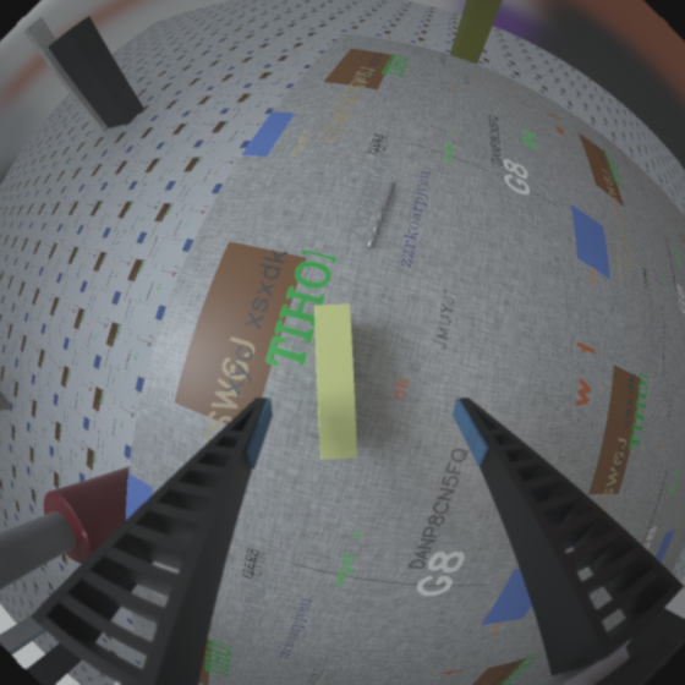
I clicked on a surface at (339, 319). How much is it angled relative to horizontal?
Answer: 0 deg
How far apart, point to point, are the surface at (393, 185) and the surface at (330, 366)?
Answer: 17cm
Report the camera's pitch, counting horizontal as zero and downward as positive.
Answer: 81 deg
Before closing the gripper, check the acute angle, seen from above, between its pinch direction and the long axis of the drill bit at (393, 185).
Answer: 72 deg
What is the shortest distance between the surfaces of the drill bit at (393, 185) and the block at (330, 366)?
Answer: 6cm
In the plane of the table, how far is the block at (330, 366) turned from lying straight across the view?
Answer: 87 deg
